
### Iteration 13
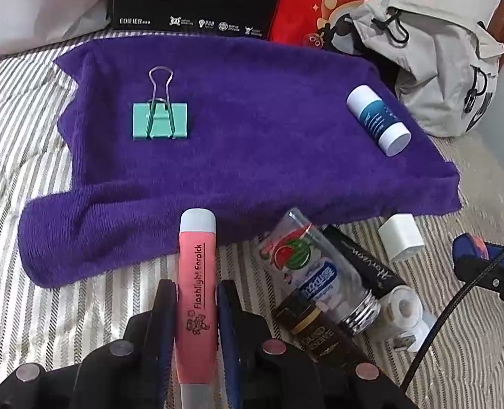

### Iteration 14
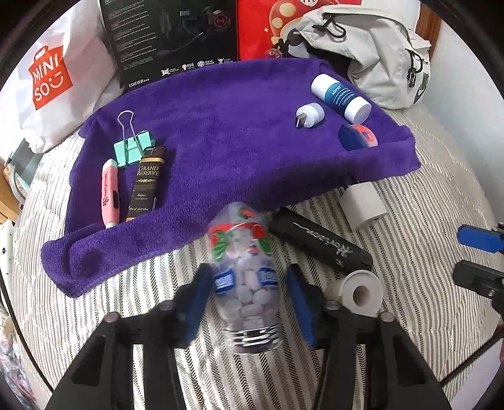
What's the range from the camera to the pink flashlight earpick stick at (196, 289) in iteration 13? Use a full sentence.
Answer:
Relative to the camera, the pink flashlight earpick stick at (196, 289) in iteration 13 sits at a depth of 0.114 meters.

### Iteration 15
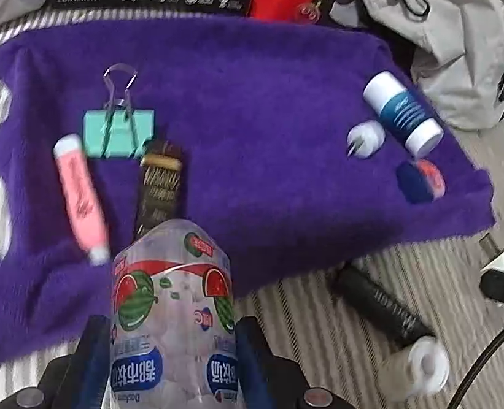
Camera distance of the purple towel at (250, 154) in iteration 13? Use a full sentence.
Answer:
From where the picture was taken, the purple towel at (250, 154) in iteration 13 is about 0.237 meters away.

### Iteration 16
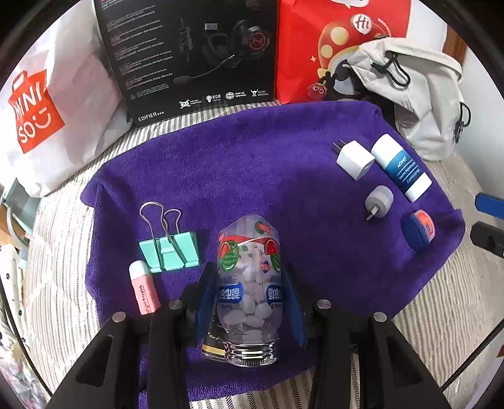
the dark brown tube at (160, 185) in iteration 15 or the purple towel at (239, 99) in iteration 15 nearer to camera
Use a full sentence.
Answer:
In the depth comparison of the dark brown tube at (160, 185) in iteration 15 and the purple towel at (239, 99) in iteration 15, the closer one is the dark brown tube.
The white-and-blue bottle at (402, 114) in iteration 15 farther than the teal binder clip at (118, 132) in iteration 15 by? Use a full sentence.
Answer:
The difference in camera distance, the white-and-blue bottle at (402, 114) in iteration 15 minus the teal binder clip at (118, 132) in iteration 15, is 0.088 meters.

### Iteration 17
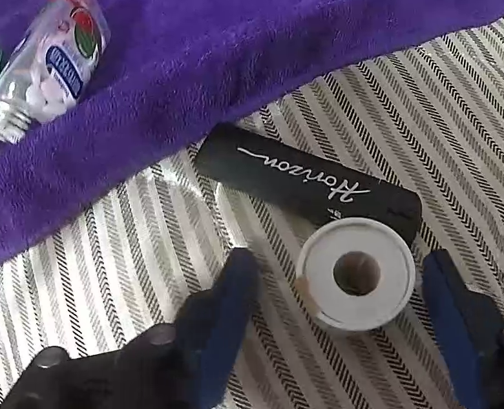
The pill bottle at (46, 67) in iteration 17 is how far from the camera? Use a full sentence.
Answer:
In camera coordinates, the pill bottle at (46, 67) in iteration 17 has a depth of 0.129 meters.

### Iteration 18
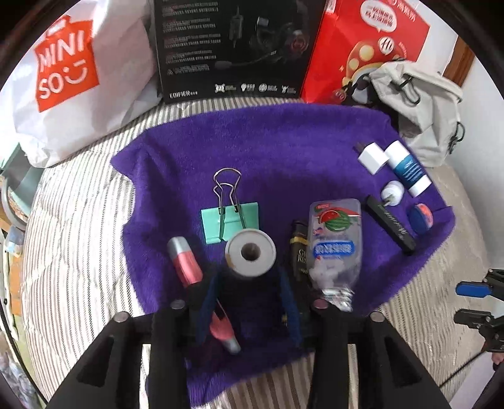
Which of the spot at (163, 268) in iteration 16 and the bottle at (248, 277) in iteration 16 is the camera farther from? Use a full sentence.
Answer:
Ranking the spot at (163, 268) in iteration 16 and the bottle at (248, 277) in iteration 16 by depth, the farther comes out as the spot at (163, 268) in iteration 16.
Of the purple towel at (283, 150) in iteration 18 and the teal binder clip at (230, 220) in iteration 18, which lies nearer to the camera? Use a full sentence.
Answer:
Between the purple towel at (283, 150) in iteration 18 and the teal binder clip at (230, 220) in iteration 18, the one that comes first in depth is the teal binder clip.
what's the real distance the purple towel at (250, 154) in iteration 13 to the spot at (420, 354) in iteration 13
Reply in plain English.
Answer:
Straight-line distance, the purple towel at (250, 154) in iteration 13 to the spot at (420, 354) in iteration 13: 0.196 meters.
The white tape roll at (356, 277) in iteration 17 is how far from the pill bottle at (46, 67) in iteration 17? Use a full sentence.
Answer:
The distance from the pill bottle at (46, 67) in iteration 17 to the white tape roll at (356, 277) in iteration 17 is 0.130 meters.
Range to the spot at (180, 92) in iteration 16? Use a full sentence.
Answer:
From where the picture was taken, the spot at (180, 92) in iteration 16 is about 0.204 meters away.
